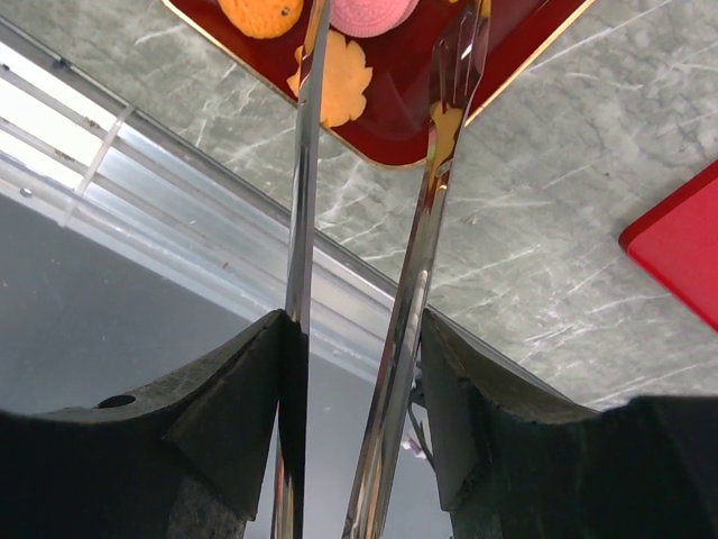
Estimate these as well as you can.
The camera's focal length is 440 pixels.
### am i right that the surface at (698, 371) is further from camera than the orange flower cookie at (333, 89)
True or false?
True.

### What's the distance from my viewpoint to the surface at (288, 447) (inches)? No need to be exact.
Close to 5 inches.

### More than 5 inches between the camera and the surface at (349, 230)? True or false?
True.

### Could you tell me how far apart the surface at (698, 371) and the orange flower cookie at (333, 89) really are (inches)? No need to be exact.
approx 18 inches

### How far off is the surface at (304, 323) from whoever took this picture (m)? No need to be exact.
About 0.13 metres from the camera.

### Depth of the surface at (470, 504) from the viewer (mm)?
75 millimetres from the camera.

